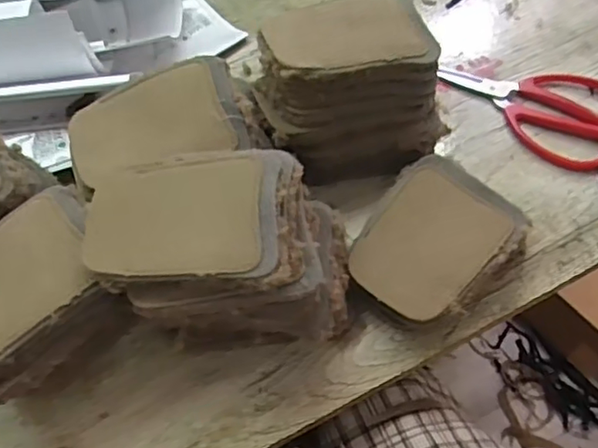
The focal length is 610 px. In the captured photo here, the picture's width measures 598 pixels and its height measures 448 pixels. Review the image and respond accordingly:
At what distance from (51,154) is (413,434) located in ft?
1.220

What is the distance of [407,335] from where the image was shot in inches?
17.66

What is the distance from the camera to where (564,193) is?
49.9 centimetres

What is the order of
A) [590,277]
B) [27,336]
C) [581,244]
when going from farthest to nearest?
1. [590,277]
2. [581,244]
3. [27,336]

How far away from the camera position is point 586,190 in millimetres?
498

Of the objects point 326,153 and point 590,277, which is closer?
point 326,153

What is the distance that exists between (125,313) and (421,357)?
0.211m

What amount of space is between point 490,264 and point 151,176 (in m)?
0.249

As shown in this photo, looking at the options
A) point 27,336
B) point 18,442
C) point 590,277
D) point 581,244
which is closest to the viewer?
point 27,336

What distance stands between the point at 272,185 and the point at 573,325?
69.0 cm

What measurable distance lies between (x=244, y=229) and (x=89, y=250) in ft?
0.332

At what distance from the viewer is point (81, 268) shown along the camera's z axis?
0.387m

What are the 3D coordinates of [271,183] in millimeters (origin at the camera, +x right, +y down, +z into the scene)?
(-18, -27, 395)

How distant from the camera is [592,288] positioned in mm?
882

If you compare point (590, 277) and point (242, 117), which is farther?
point (590, 277)

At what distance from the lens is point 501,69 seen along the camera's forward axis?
577mm

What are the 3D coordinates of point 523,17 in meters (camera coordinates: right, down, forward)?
(0.229, -0.210, 0.614)

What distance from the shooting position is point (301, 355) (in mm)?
447

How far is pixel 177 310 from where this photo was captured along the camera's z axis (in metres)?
0.383

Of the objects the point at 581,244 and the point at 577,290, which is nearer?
the point at 581,244

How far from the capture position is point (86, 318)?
39.3 cm

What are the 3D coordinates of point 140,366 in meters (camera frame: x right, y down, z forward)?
(-0.116, 0.105, 0.447)

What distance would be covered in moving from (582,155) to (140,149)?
1.199 ft
